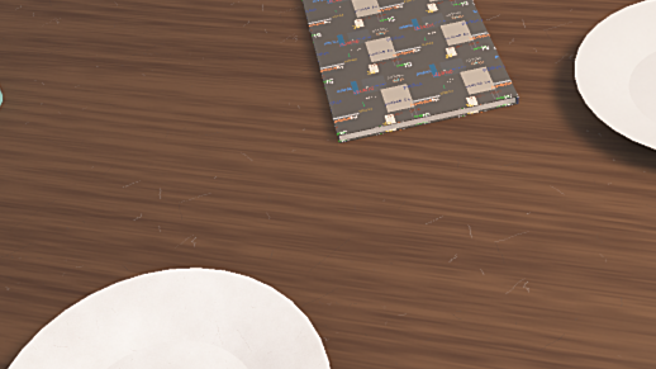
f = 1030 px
Please compare the book seen at (403, 50) and pixel (450, 363) and say which is nearer to the camera. Pixel (450, 363)
Who's farther from the camera here, pixel (27, 246) or pixel (51, 4)? Pixel (51, 4)
what is distance of pixel (493, 45) to the camera
A rough figure will do. Approximately 928 mm
Find the distance between pixel (391, 127) and the camera. A rough figure will do. Approximately 878 mm
